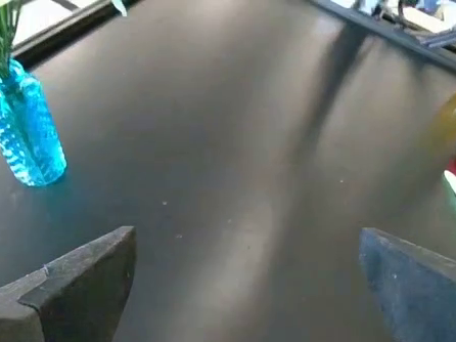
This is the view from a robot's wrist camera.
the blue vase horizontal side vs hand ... left
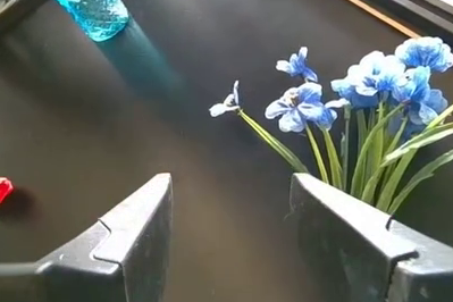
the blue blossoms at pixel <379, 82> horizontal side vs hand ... right
